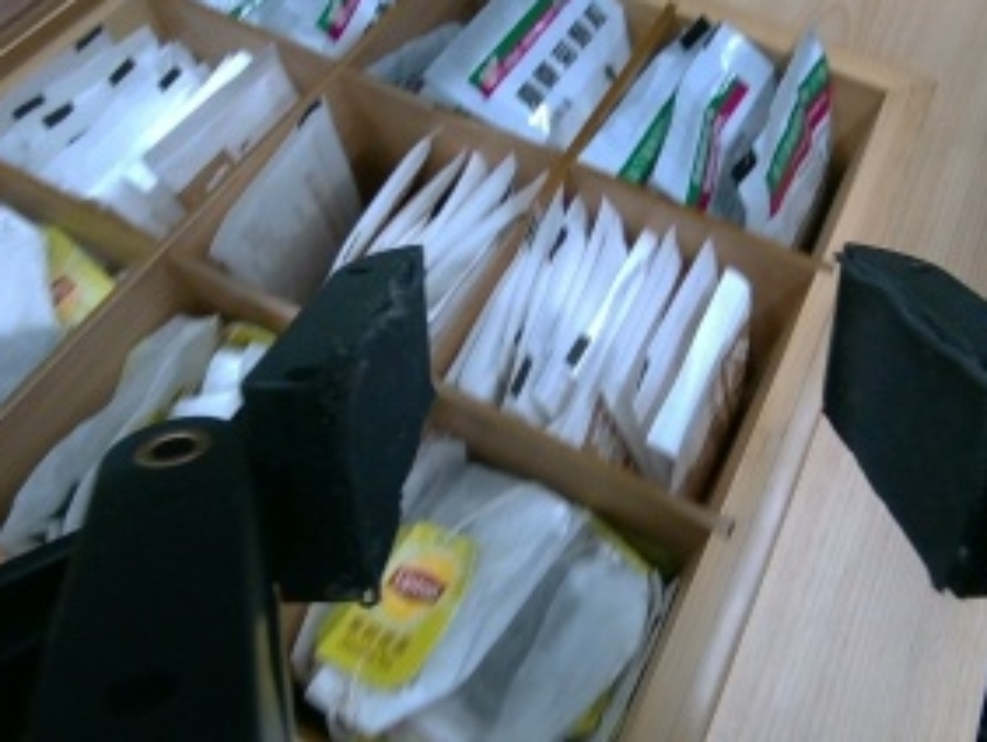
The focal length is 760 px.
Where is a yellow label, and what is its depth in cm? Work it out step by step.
Location: (376, 642)
Edge pixels: (357, 679), (440, 529)
Size in pixels = √((440 − 357)² + (679 − 529)²) = 171 px
Real size ≈ 3.2 cm
Distance from the camera = focal length × real size / size in pixels = 760 × 3.2 / 171 = 14.2 cm
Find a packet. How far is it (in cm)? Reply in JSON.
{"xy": [526, 68], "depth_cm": 21.2}
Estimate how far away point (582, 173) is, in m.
0.190
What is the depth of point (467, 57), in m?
0.205
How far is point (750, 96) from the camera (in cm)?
22.0
